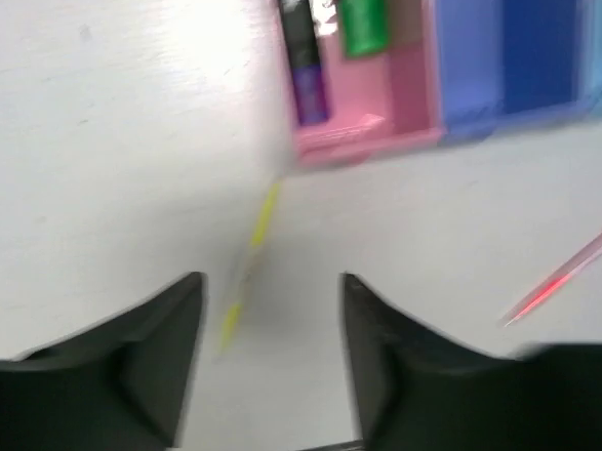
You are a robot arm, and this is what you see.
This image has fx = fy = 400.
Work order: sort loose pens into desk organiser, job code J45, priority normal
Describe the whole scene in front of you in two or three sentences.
Two dark gripper fingers reach in from the bottom of a blurry view of a pale, whitish surface, with a thin yellow stick lying between them. At the top are a pink bin holding a dark, purple-ended item and a green one, and a blue bin beside it. A thin, pointed red and pink item lies on the right.
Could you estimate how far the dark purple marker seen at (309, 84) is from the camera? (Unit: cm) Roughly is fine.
25 centimetres
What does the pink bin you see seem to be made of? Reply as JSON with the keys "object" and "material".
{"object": "pink bin", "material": "plastic"}
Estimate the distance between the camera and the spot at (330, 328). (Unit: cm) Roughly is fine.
31 centimetres
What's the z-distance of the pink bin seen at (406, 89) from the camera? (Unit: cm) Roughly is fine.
24 centimetres
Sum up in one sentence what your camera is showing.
A dark two-fingered gripper is over a pale surface with a thin yellow stick between its fingers, near a row of colourful bins and a thin red item.
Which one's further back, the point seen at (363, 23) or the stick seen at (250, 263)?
the stick
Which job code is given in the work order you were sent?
J45
